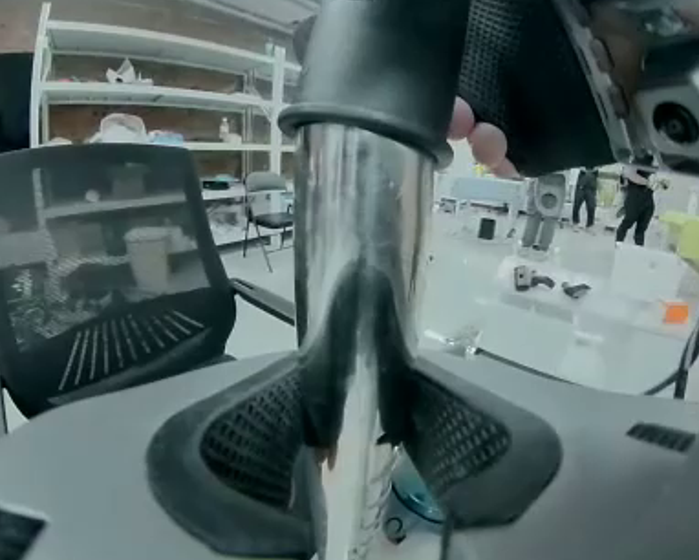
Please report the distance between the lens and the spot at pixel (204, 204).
0.61 m

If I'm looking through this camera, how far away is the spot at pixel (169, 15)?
1.72 m

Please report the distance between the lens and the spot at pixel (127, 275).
0.50 m

